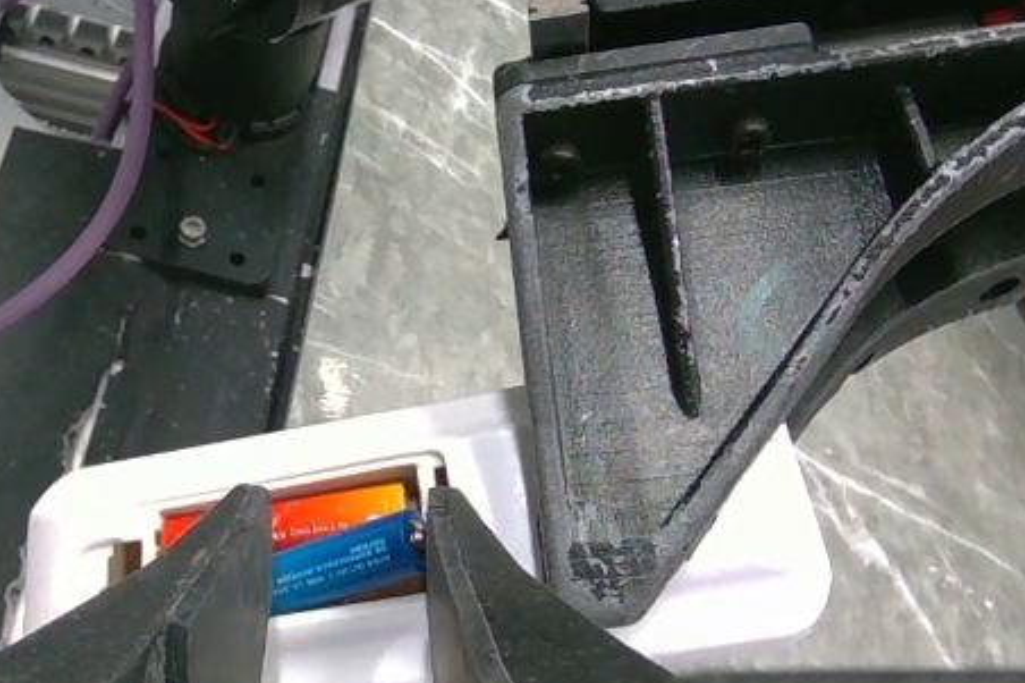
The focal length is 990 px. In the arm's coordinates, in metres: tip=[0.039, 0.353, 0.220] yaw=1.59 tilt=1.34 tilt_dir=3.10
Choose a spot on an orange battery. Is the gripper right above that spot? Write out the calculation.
Orange battery: pixel (309, 509)
Spot straight below the gripper: (332, 525)
Offset right in the image ~ -0.003 m
Offset up in the image ~ 0.005 m
Image right, in the arm's axes = (cos(yaw), sin(yaw)) = (cos(1.59), sin(1.59)) = (-0.019, 1.000)
Image up, in the arm's axes = (-sin(yaw), cos(yaw)) = (-1.000, -0.019)
Move = offset right * image right + offset up * image up = -0.003 * (-0.019, 1.000) + 0.005 * (-1.000, -0.019) = (-0.005, -0.003) m
New position = tip + move = (0.039, 0.353) + (-0.005, -0.003) = (0.034, 0.350) m
Distance to move = sqrt((-0.005)**2 + (-0.003)**2) = 0.006 m
Lined up (within 0.02 m)? 0.006 < 0.02, so yes
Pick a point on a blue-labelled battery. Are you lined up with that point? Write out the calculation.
Blue-labelled battery: pixel (350, 561)
Spot straight below the gripper: (332, 525)
Offset right in the image ~ 0.003 m
Offset up in the image ~ -0.006 m
Image right, in the arm's axes = (cos(yaw), sin(yaw)) = (cos(1.59), sin(1.59)) = (-0.019, 1.000)
Image up, in the arm's axes = (-sin(yaw), cos(yaw)) = (-1.000, -0.019)
Move = offset right * image right + offset up * image up = 0.003 * (-0.019, 1.000) + (-0.006) * (-1.000, -0.019) = (0.006, 0.003) m
New position = tip + move = (0.039, 0.353) + (0.006, 0.003) = (0.045, 0.356) m
Distance to move = sqrt(0.006**2 + 0.003**2) = 0.007 m
Lined up (within 0.02 m)? 0.007 < 0.02, so yes
